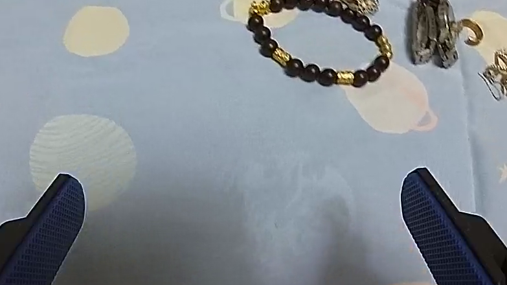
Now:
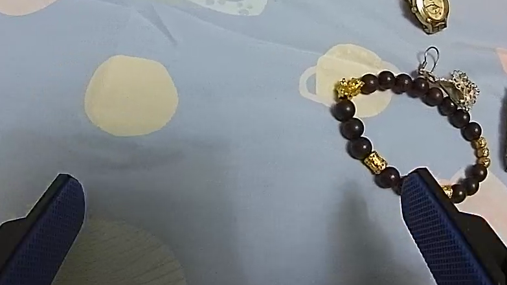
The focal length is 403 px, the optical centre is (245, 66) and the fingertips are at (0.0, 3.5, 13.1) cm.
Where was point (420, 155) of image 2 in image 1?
[324, 52]
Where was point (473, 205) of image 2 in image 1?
[379, 89]
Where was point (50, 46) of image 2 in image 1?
[38, 8]
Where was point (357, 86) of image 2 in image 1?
[265, 5]
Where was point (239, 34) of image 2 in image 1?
out of view
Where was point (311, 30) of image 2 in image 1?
out of view
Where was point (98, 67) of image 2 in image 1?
[73, 16]
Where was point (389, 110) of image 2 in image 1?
[296, 22]
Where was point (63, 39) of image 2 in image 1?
[47, 3]
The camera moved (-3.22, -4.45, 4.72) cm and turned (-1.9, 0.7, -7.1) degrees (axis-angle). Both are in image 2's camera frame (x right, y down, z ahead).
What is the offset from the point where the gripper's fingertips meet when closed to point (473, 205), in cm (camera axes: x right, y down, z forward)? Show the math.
Match in image 1: (379, 89)
Lens distortion: too large to triangulate
Depth ≈ 13.8 cm
Right of the camera ≈ 9.3 cm
Down from the camera ≈ 5.7 cm
From the fingertips = (right, down, depth) - fingertips = (9.3, 5.7, 13.8) - (0.0, 3.5, 13.1) = (9.3, 2.2, 0.7) cm
Would closing now pinch that exact spot? no
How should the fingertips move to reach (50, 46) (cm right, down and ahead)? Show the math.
Match in image 1: (38, 8)
Lens distortion: too large to triangulate
Depth ≈ 15.0 cm
Right of the camera ≈ -8.0 cm
Down from the camera ≈ -0.8 cm
From the fingertips = (right, down, depth) - fingertips = (-8.0, -0.8, 15.0) - (0.0, 3.5, 13.1) = (-8.0, -4.3, 1.9) cm
Would closing now pinch that exact spot? no
